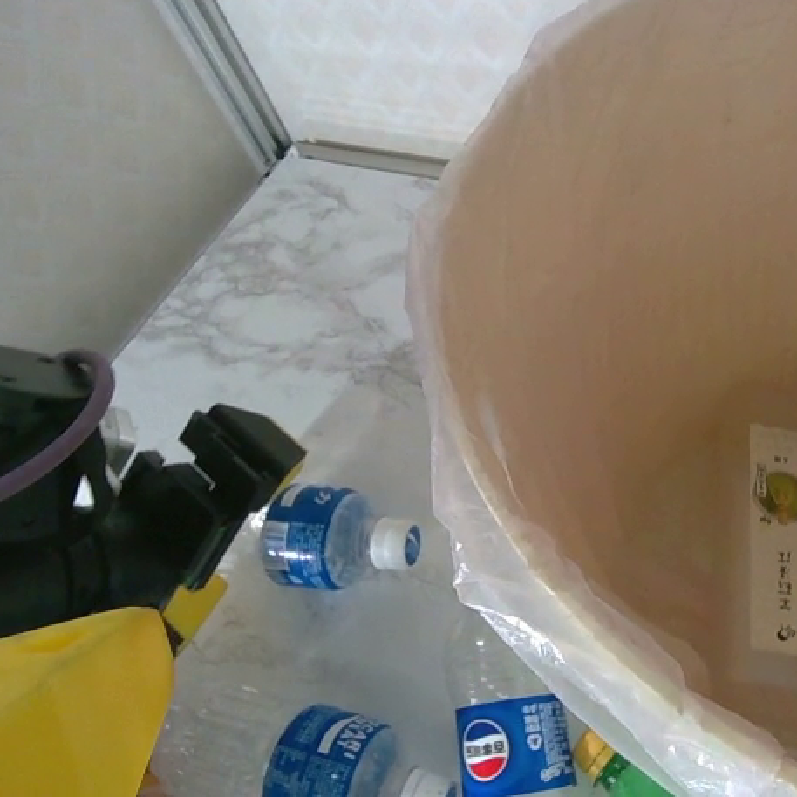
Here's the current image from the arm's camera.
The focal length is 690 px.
> Compare the blue-labelled bottle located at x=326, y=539 and the bin located at x=752, y=185: which one is farther from the gripper's fingertips?
The blue-labelled bottle.
> Holding the camera still, in which sideways direction must the yellow cap located at x=586, y=749 be moved to be centred in the image?
Left.
> Ignoring left and right, is the bin located at x=752, y=185 up or down from the yellow cap located at x=586, y=749 in the picture?
Up.
> Is advancing the gripper 40 cm too little to take its fingertips up to the yellow cap located at x=586, y=749?
No.
